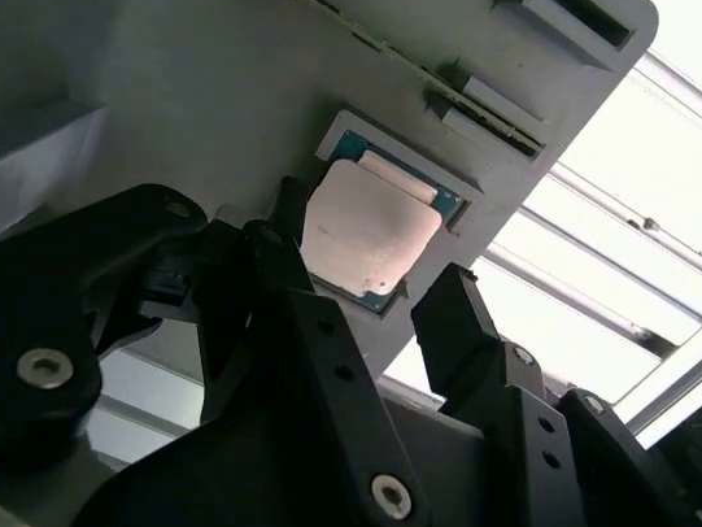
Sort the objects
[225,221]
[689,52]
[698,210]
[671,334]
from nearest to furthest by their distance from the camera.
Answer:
[225,221] → [689,52] → [698,210] → [671,334]

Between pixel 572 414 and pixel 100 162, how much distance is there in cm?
16.7

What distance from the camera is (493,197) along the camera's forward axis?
0.186 metres

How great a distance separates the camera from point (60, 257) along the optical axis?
7.8 cm

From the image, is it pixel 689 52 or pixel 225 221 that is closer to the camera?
pixel 225 221

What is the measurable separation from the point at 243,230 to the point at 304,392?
0.051m

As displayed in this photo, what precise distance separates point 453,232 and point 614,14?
77 millimetres

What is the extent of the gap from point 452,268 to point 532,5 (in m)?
0.073

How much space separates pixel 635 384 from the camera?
0.238 meters

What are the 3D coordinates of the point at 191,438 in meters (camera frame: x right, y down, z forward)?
(-0.021, 0.023, 0.067)

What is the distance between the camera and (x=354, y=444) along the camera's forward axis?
6.6cm

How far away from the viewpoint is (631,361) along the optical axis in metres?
0.231

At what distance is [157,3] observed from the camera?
15.6 cm

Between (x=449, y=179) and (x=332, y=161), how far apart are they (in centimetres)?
3.9

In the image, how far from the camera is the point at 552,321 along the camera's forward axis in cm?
22.1

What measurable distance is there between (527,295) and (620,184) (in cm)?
5.5

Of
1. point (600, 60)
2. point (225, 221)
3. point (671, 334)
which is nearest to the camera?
point (225, 221)

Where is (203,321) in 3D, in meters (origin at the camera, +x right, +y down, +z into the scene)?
(-0.031, 0.012, 0.107)

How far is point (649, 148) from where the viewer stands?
0.611 ft

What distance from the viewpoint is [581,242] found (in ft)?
0.668

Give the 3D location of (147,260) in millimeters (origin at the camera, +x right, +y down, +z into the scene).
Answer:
(-38, -1, 95)

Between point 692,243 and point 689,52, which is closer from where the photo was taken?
point 689,52

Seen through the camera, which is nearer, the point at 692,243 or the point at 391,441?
the point at 391,441
